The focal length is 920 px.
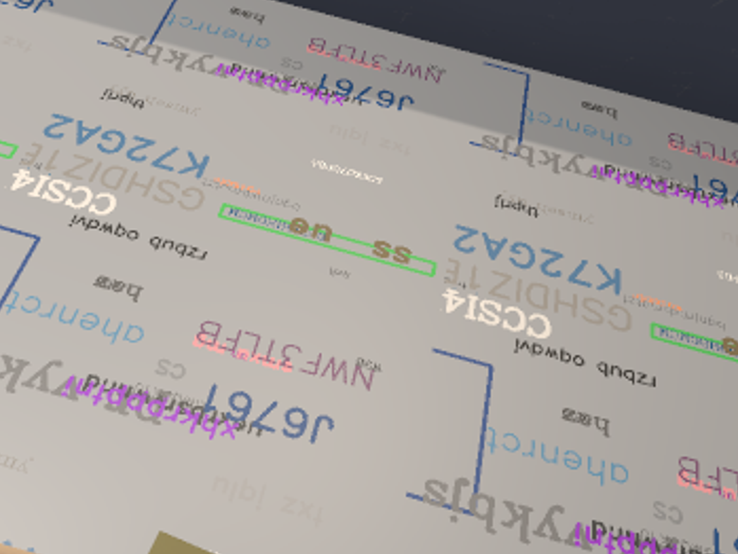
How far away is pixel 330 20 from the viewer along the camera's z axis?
533mm

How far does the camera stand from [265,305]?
40.0cm

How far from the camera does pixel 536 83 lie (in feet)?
1.746

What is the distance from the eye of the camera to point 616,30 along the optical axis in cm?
52.9

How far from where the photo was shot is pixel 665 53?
1.756 feet

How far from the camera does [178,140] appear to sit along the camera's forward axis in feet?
1.478

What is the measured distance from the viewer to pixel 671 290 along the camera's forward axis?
45.4 cm

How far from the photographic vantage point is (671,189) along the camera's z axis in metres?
0.499

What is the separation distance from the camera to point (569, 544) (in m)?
0.362

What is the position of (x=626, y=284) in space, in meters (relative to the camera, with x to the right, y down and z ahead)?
(0.122, 0.003, 0.450)
